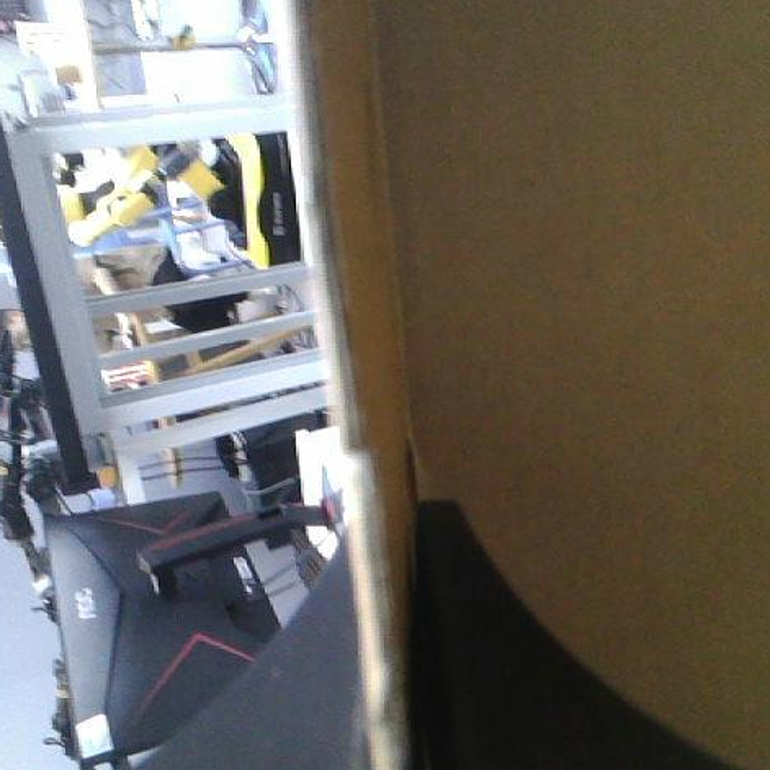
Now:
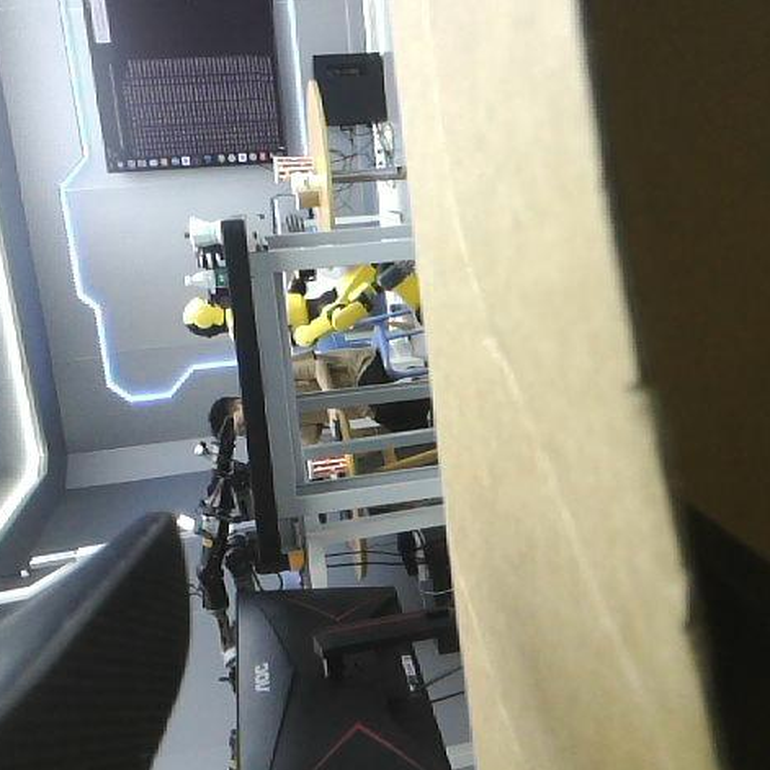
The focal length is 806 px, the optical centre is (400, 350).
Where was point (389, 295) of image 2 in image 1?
[173, 186]
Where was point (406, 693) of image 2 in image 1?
[243, 596]
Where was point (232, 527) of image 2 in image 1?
[27, 450]
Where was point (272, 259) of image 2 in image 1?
[35, 140]
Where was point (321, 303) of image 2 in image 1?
[97, 196]
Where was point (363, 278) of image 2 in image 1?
[143, 166]
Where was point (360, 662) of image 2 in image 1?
[193, 573]
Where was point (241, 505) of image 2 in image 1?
[33, 426]
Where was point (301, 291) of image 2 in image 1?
[71, 184]
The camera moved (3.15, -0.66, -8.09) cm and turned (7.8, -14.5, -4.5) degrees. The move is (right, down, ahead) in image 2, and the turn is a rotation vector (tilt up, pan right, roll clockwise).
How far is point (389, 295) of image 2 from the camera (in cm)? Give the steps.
In image 1: (173, 186)
Lens distortion: small
Without the rotation = (173, 186) rotated by (-7.8, 14.5, 4.5) degrees = (393, 294)
Parallax in x = 393 - 389 = 4 px, too small to triangulate
Estimated depth ≈ 395.3 cm
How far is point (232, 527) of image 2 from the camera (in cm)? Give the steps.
In image 1: (27, 450)
Lens distortion: small
Without the rotation = (27, 450) rotated by (-7.8, 14.5, 4.5) degrees = (237, 531)
Parallax in x = 237 - 232 = 5 px, too small to triangulate
Estimated depth ≈ 210.4 cm
